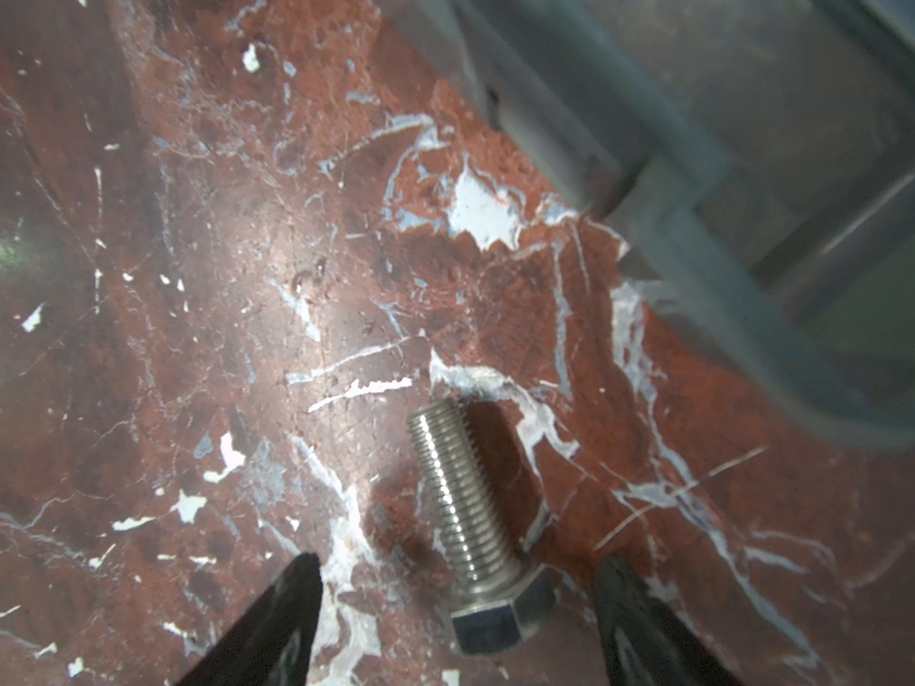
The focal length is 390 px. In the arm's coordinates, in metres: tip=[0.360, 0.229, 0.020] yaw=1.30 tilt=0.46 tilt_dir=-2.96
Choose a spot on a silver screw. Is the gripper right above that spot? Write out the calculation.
Silver screw: at (469, 520)
Where the gripper would land: (447, 572)
Offset right in the picture ~ 0.006 m
Offset up in the picture ~ 0.014 m
Picture right, in the arm's axes = (cos(yaw), sin(yaw)) = (cos(1.30), sin(1.30)) = (0.267, 0.964)
Picture up, in the arm's axes = (-sin(yaw), cos(yaw)) = (-0.964, 0.267)
Move = offset right * picture right + offset up * picture up = 0.006 * (0.267, 0.964) + 0.014 * (-0.964, 0.267) = (-0.012, 0.010) m
New position = tip + move = (0.360, 0.229) + (-0.012, 0.010) = (0.348, 0.239) m
Distance to move = sqrt((-0.012)**2 + 0.010**2) = 0.016 m
Lined up (within 0.02 m)? 0.016 < 0.02, so yes
